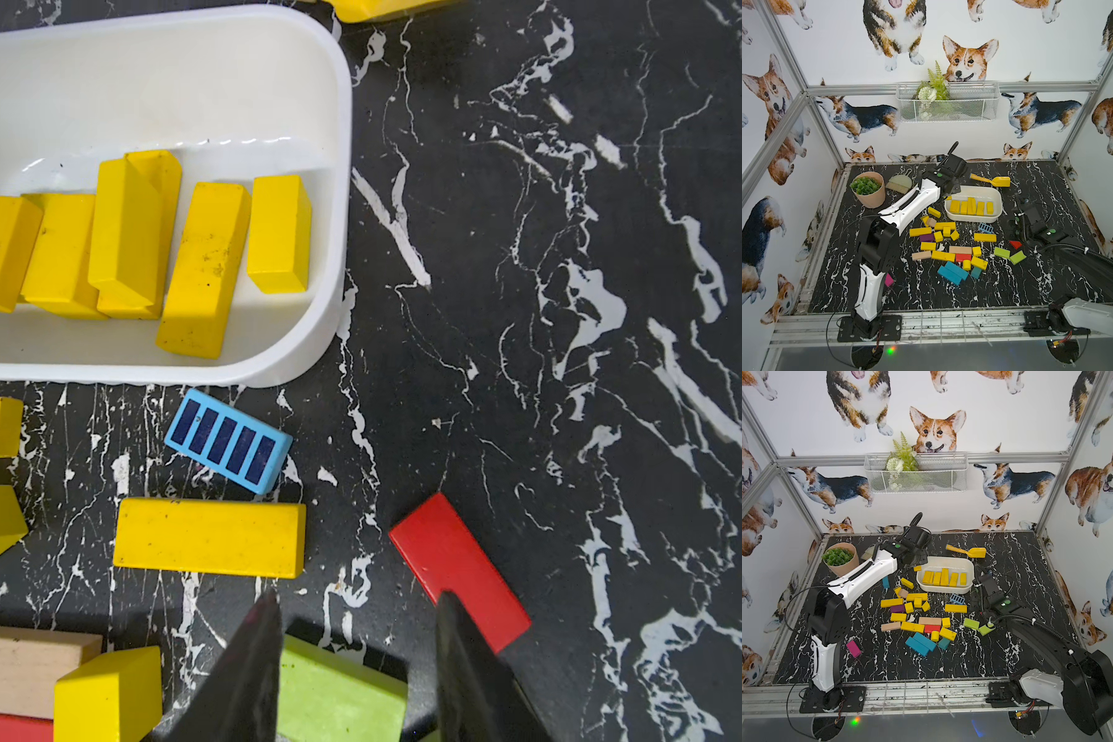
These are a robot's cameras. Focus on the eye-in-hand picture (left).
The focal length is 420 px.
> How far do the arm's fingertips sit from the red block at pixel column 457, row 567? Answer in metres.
0.095 metres
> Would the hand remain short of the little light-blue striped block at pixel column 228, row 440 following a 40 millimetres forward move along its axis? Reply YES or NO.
YES
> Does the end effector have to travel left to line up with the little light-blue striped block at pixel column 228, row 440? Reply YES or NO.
YES
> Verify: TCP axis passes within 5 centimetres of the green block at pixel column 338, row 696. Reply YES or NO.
NO
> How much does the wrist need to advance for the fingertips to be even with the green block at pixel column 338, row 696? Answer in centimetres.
3.7 centimetres
